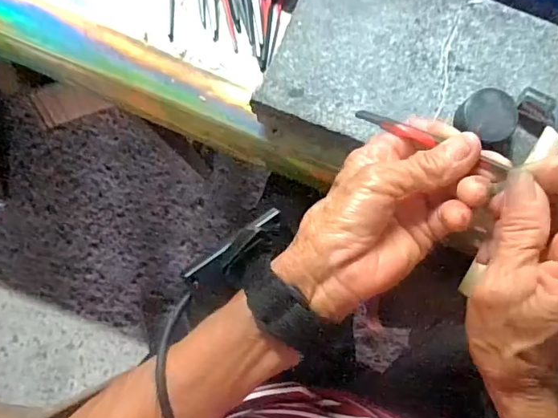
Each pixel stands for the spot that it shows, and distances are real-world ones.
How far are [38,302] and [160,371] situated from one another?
0.780m

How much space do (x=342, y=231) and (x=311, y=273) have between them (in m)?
0.026

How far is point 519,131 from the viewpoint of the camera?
1.088 ft

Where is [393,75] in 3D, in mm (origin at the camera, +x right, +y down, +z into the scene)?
(83, -96, 340)

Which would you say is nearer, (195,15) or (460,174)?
(460,174)

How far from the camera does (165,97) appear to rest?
0.415 meters

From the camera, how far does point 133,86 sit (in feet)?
1.374

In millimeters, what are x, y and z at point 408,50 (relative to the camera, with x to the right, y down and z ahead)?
(94, -114, 341)

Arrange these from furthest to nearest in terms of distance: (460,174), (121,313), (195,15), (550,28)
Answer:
(121,313) → (195,15) → (550,28) → (460,174)

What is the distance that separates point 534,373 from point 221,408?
160 millimetres

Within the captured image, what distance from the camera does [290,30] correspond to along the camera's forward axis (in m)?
0.345

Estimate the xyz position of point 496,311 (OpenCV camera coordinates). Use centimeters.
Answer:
(9.7, 4.6, 20.3)

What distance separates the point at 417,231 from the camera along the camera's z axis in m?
0.249

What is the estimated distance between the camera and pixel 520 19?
1.121 ft

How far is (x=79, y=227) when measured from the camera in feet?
3.051

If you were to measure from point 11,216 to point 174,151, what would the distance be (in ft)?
1.106

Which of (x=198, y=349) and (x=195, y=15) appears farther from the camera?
(x=195, y=15)

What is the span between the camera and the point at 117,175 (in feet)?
3.050

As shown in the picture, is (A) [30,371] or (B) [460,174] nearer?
(B) [460,174]

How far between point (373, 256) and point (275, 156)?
0.201 meters

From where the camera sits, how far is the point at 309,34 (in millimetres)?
345

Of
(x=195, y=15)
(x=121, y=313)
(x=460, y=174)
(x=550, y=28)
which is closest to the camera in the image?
(x=460, y=174)

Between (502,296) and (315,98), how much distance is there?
19.5cm
